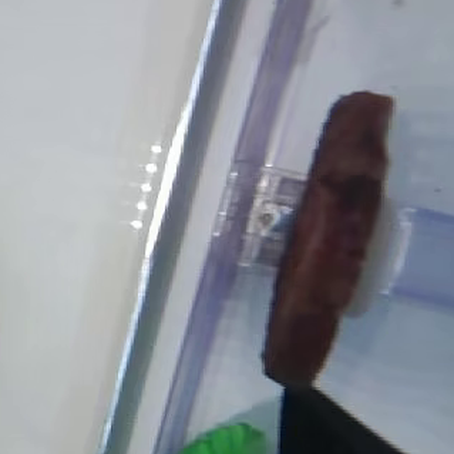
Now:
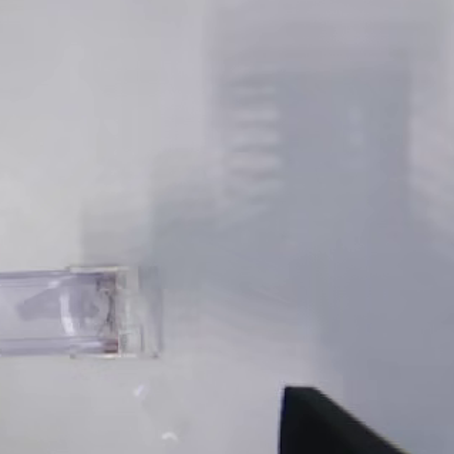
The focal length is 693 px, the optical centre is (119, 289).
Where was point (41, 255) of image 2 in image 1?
out of view
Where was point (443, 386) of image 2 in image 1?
out of view
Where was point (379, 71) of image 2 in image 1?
out of view
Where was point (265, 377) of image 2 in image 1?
out of view
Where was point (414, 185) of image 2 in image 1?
out of view
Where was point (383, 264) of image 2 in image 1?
out of view
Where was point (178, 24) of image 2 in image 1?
out of view
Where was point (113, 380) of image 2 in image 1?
out of view
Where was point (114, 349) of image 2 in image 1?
out of view
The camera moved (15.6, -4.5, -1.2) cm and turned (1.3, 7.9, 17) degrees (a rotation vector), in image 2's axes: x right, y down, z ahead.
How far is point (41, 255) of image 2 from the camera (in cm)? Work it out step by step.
Same point in image 1: out of view, so can't triangulate
Depth ≈ 28.0 cm
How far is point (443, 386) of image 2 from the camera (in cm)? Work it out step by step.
Same point in image 1: out of view, so can't triangulate
Depth ≈ 28.7 cm
